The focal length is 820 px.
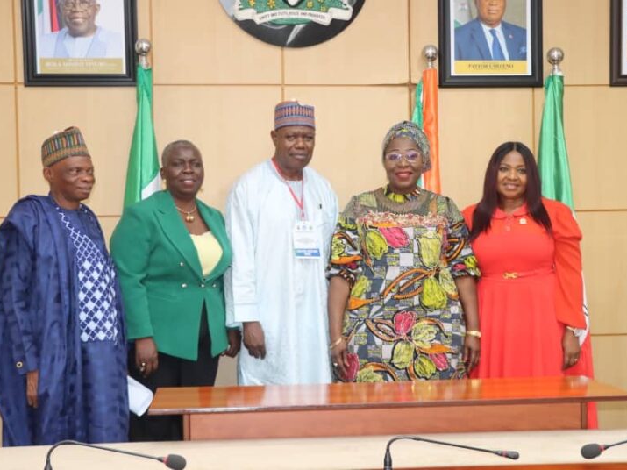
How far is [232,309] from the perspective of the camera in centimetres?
365

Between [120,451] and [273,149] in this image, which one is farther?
[273,149]

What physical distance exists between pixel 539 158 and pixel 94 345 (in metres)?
2.70

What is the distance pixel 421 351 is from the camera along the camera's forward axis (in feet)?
11.3

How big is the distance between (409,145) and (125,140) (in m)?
1.86

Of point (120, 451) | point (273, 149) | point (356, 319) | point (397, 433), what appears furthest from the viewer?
point (273, 149)

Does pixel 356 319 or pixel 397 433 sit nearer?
pixel 397 433

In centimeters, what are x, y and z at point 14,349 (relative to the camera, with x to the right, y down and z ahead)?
(-112, 43, 308)

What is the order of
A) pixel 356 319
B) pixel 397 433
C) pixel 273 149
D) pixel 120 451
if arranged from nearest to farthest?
pixel 120 451 → pixel 397 433 → pixel 356 319 → pixel 273 149

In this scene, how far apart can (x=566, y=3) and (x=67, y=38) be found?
2909 millimetres

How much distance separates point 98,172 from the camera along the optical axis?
465 cm

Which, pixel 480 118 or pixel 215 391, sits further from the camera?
pixel 480 118

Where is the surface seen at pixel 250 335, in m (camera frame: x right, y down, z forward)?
(-0.28, 0.44, 3.63)

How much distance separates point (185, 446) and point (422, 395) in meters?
0.74

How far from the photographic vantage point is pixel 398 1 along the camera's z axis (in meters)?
4.78

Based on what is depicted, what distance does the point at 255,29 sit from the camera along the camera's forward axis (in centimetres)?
468

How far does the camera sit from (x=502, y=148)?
12.4ft

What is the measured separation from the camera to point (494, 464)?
2057 millimetres

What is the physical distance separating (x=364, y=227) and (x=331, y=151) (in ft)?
4.36

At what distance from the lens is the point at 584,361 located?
3895mm

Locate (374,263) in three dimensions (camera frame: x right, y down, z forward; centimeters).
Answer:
(26, 12, 351)

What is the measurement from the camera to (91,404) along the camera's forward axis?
3199 mm

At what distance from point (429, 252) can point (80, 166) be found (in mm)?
1479
